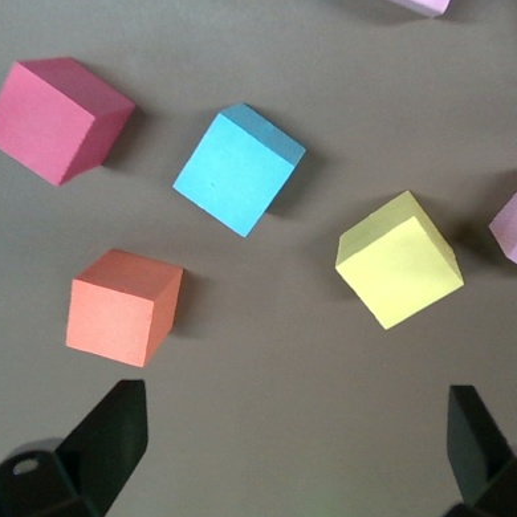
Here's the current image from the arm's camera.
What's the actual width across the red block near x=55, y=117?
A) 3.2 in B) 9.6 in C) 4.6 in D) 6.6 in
A
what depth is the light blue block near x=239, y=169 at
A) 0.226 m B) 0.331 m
B
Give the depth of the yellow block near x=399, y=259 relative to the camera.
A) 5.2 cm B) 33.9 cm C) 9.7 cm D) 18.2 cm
B
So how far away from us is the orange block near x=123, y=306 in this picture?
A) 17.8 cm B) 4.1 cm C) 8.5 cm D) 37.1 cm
D
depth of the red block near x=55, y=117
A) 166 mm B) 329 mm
B
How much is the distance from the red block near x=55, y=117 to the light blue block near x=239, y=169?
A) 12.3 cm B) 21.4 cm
A
